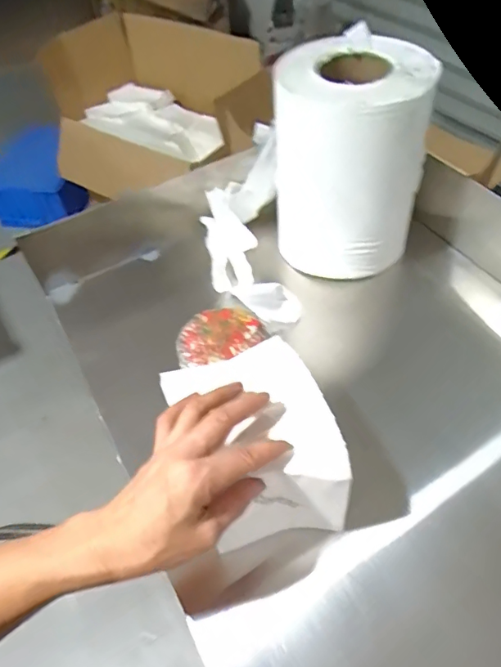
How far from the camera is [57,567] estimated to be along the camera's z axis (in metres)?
0.315

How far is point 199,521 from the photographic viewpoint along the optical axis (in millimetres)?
328

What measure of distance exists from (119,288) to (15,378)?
4.088ft

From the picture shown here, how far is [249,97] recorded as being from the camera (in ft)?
4.371

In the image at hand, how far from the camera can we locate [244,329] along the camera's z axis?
1.613 ft

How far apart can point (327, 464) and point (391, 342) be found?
0.792 m

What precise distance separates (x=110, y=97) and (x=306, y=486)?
7.628 feet

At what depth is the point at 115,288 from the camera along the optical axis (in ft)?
2.370

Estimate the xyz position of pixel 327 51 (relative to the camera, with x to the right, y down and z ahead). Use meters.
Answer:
(0.086, -0.313, 0.557)

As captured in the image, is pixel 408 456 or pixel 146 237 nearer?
pixel 146 237

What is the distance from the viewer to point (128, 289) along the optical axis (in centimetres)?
73.7

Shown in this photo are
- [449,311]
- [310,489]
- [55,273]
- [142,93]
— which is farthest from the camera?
[142,93]

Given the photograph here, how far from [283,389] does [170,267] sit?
399mm

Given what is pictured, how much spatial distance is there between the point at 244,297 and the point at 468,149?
2.483ft

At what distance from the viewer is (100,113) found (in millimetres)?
2075

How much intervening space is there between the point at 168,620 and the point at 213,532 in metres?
1.034

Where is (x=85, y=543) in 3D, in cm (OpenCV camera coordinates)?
(-10.6, 13.5, 32.3)

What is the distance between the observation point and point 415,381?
3.753 feet

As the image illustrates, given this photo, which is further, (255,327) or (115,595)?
(115,595)

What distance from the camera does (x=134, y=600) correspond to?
1.189 m

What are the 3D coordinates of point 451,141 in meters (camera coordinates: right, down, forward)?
(0.431, -0.412, 1.081)

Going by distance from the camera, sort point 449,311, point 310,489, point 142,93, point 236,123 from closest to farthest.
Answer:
point 310,489
point 449,311
point 236,123
point 142,93

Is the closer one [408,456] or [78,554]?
[78,554]
